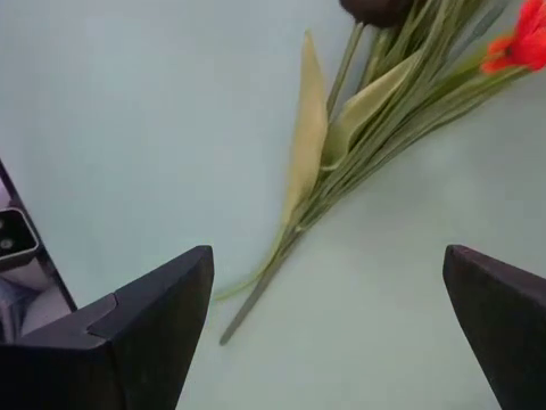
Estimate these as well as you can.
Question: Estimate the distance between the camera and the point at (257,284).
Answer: The camera sees the point at (257,284) at a depth of 23.8 centimeters.

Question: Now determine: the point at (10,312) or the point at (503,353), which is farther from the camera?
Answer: Of the point at (10,312) and the point at (503,353), the one sitting further away is the point at (10,312).

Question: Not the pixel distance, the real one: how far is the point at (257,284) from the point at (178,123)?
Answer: The distance of the point at (257,284) from the point at (178,123) is about 11.8 centimeters.

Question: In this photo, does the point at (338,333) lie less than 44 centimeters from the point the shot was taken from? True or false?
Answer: True.

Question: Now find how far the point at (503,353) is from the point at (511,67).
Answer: Measured in 3D, the distance from the point at (511,67) to the point at (503,353) is 11.7 centimeters.

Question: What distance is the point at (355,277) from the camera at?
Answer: The point at (355,277) sits 20.6 centimeters from the camera.

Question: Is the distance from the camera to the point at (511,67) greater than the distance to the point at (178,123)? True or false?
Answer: False.

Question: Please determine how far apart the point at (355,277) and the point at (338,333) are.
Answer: The Euclidean distance from the point at (355,277) to the point at (338,333) measures 3.7 centimeters.

